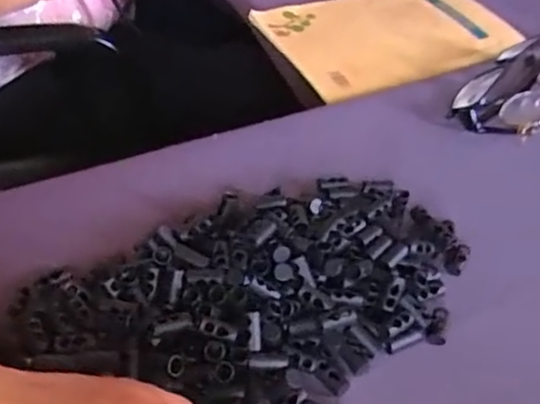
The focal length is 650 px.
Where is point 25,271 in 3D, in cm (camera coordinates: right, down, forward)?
(-12.8, 3.6, 33.6)

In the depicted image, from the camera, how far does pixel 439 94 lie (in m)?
0.484

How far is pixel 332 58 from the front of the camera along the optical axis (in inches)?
20.79

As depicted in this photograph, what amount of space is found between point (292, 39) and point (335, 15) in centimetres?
5.6

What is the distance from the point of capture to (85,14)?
0.697m

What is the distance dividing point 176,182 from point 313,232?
94 mm

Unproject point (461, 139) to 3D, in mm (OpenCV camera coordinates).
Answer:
(134, -44, 457)

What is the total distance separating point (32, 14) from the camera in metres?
0.636

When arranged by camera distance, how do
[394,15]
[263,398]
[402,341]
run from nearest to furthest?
[263,398] < [402,341] < [394,15]

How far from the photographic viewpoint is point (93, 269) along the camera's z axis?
336mm

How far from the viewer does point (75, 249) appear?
0.353 metres

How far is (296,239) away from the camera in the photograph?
1.114 ft

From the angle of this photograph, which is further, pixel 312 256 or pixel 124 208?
pixel 124 208

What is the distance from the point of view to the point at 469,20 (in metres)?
0.588

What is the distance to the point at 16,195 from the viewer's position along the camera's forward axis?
0.375 meters

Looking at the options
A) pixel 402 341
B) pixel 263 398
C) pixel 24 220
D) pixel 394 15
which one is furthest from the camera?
pixel 394 15

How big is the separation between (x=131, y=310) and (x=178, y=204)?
0.271 ft

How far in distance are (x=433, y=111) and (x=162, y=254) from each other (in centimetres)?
24.4

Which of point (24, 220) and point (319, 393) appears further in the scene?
point (24, 220)

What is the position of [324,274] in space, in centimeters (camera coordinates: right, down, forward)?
(2.8, 3.7, 33.2)

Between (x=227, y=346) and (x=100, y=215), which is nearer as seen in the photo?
(x=227, y=346)

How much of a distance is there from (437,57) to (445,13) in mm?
75

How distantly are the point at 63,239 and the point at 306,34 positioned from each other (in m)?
0.299
